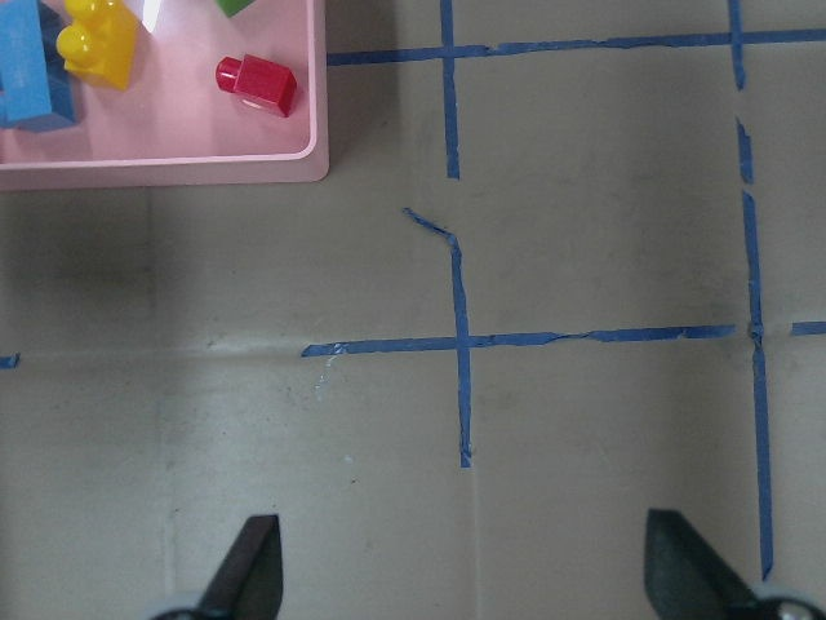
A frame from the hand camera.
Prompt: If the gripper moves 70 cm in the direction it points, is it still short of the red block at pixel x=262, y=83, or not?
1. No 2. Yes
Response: 1. No

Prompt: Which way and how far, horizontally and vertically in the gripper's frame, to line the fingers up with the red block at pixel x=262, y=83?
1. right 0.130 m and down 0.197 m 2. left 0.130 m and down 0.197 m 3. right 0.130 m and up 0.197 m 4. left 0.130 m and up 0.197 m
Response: 4. left 0.130 m and up 0.197 m

